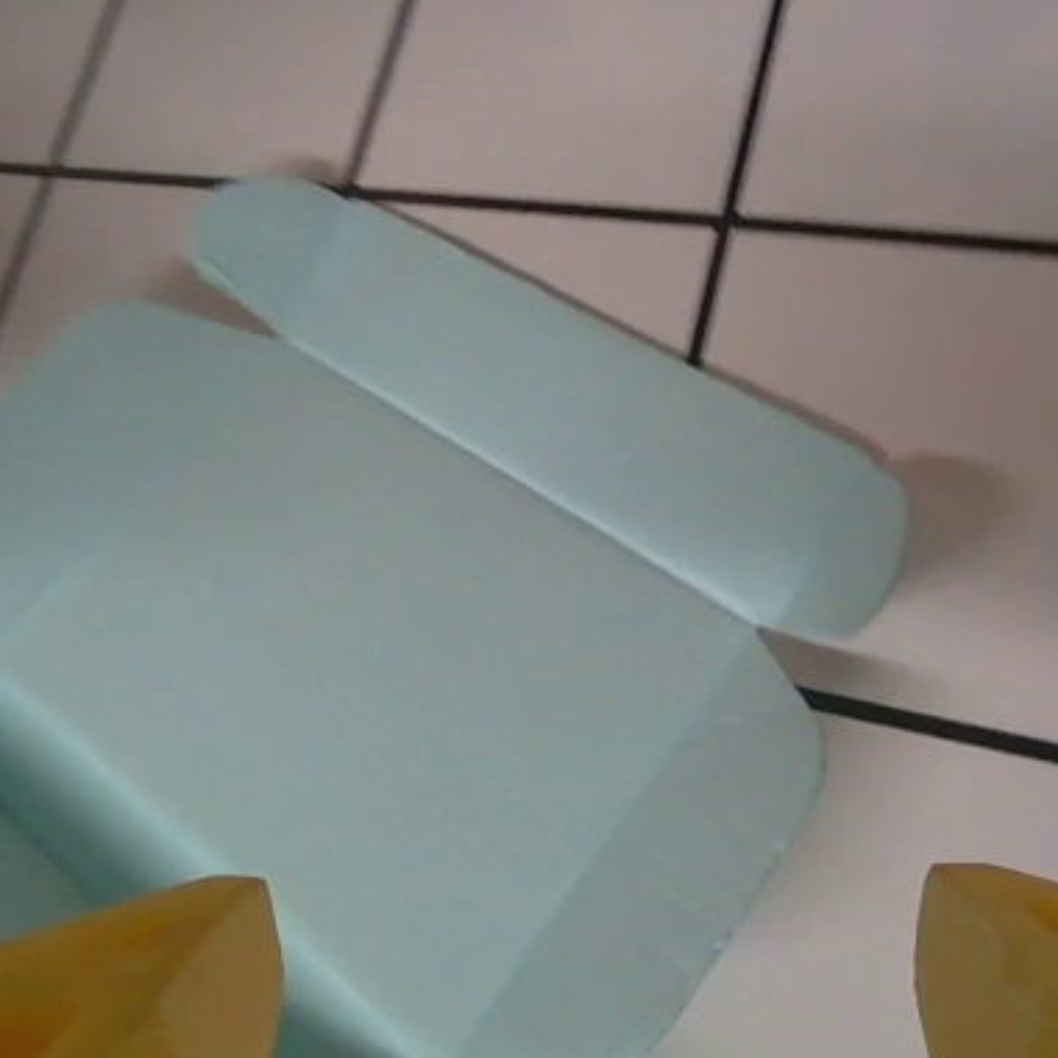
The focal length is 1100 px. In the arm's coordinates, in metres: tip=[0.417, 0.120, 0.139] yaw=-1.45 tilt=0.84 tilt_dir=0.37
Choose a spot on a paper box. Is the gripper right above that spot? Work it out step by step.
Paper box: at (368, 611)
Where the gripper would land: (774, 921)
Gap right in the image ≈ -0.086 m
Gap up in the image ≈ 0.067 m
Image right, in the arm's axes = (cos(yaw), sin(yaw)) = (cos(-1.45), sin(-1.45)) = (0.121, -0.993)
Image up, in the arm's axes = (-sin(yaw), cos(yaw)) = (0.993, 0.121)
Move = gap right × image right + gap up × image up = -0.086 × (0.121, -0.993) + 0.067 × (0.993, 0.121) = (0.056, 0.094) m
Goal = tip + move = (0.417, 0.120) + (0.056, 0.094) = (0.473, 0.214) m
Distance to move = √(0.056² + 0.094²) = 0.109 m
Lined up (within 0.02 m)? 0.109 ≥ 0.02, so no
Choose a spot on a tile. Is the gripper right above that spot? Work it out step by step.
Tile: at (1006, 59)
Where the gripper would land: (774, 921)
Gap right in the image ≈ 0.064 m
Gap up in the image ≈ 0.174 m
Image right, in the arm's axes = (cos(yaw), sin(yaw)) = (cos(-1.45), sin(-1.45)) = (0.121, -0.993)
Image up, in the arm's axes = (-sin(yaw), cos(yaw)) = (0.993, 0.121)
Move = gap right × image right + gap up × image up = 0.064 × (0.121, -0.993) + 0.174 × (0.993, 0.121) = (0.181, -0.042) m
Goal = tip + move = (0.417, 0.120) + (0.181, -0.042) = (0.598, 0.078) m
Distance to move = √(0.181² + (-0.042)²) = 0.186 m
Lined up (within 0.02 m)? 0.186 ≥ 0.02, so no
